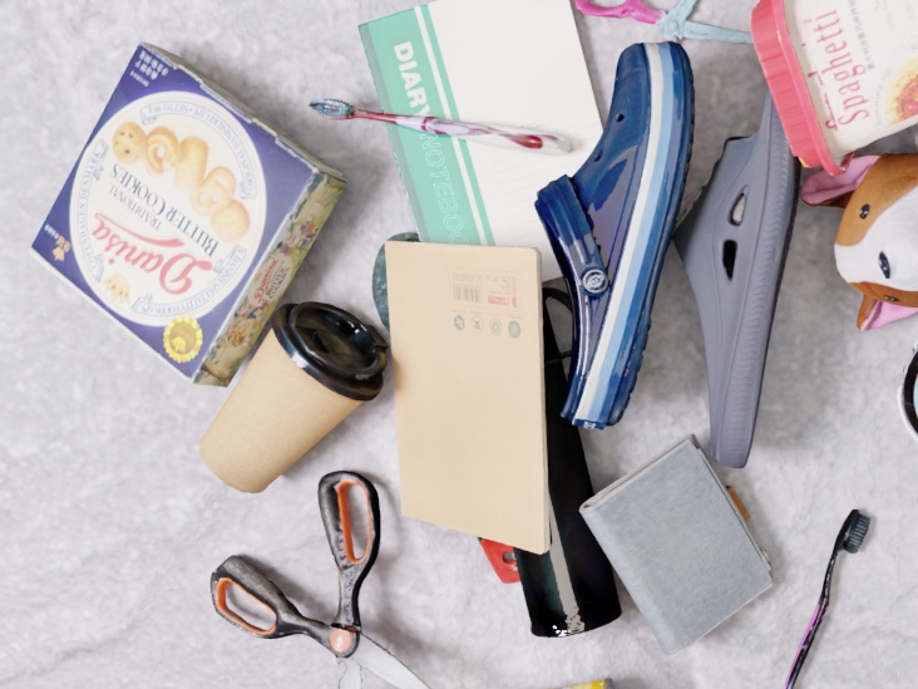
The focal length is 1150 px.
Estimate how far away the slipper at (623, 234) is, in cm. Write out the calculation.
Edges: (665, 41), (572, 423)
Physical size across the view ~ 26.0 cm
Apparent size = sqrt((665 - 572)**2 + (423 - 41)**2) = 393 px
Distance = focal length * physical size / apparent size = 1150 * 26.0 / 393 = 76.1 cm
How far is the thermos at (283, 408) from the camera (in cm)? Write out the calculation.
Edges: (347, 310), (242, 491)
Physical size across the view ~ 15.3 cm
Apparent size = sqrt((347 - 242)**2 + (491 - 310)**2) = 209 px
Distance = focal length * physical size / apparent size = 1150 * 15.3 / 209 = 84.2 cm
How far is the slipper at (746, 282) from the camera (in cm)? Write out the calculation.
Edges: (775, 107), (710, 453)
Physical size across the view ~ 23.5 cm
Apparent size = sqrt((775 - 710)**2 + (453 - 107)**2) = 352 px
Distance = focal length * physical size / apparent size = 1150 * 23.5 / 352 = 76.8 cm
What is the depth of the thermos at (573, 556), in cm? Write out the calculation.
Edges: (542, 292), (600, 628)
Physical size across the view ~ 24.5 cm
Apparent size = sqrt((600 - 542)**2 + (628 - 292)**2) = 341 px
Distance = focal length * physical size / apparent size = 1150 * 24.5 / 341 = 82.6 cm
